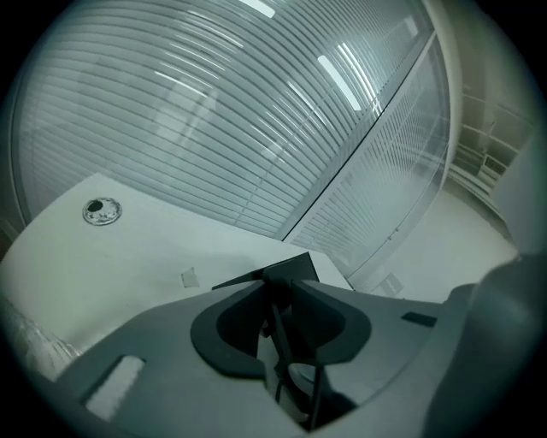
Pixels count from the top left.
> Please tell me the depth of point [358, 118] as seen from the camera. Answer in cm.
around 28.8 centimeters
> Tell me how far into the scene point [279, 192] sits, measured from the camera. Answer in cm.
around 35.9 centimeters
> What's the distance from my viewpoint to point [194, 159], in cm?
around 23.2 centimeters
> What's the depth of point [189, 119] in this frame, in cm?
around 18.3 centimeters
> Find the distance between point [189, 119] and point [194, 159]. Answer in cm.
around 8.2 centimeters
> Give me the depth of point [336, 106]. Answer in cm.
around 25.4 centimeters
